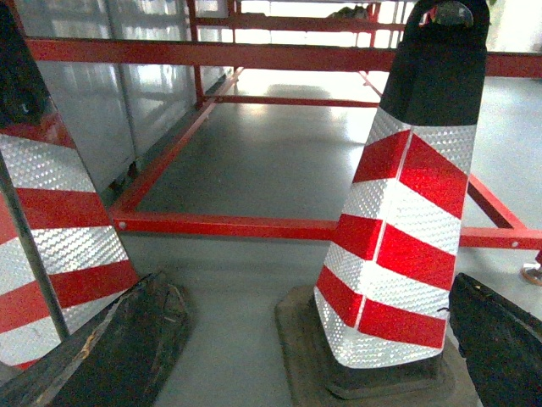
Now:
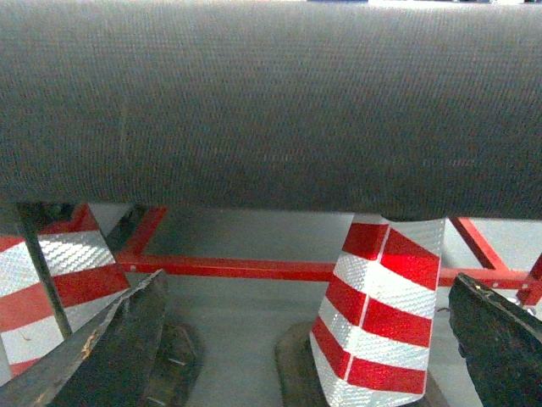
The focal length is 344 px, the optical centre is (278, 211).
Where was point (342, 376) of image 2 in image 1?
[352, 324]
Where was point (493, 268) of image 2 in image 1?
[511, 227]
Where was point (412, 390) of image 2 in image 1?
[429, 343]
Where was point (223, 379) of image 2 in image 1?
[218, 339]
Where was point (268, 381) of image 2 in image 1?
[267, 341]
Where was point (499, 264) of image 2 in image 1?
[518, 224]
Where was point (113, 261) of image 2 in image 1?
[89, 191]
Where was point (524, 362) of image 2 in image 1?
on the gripper
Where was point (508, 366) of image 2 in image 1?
on the gripper
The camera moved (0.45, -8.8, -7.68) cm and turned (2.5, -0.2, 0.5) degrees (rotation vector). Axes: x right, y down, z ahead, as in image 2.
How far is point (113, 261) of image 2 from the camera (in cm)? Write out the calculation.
In image 1: (89, 191)
Lens distortion: small
Corrected for the turn = (89, 191) rotated by (-2.5, 0.2, -0.5) degrees = (91, 208)
Disparity in y = 208 - 261 = -53 px
Pixels from centre = 208 - 211 = -3 px
Depth = (focal length * move down - pixels from centre * move ahead) / disparity = (344 * (-8.8) - (-3) * (-7.68)) / (-53) = (-3027.2 - 23.04) / (-53) = -3050.24 / (-53) = 57.6 cm
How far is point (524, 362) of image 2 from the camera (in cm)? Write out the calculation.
In image 1: it moves with the camera, so can't triangulate
Estimated depth ~ 7.3 cm
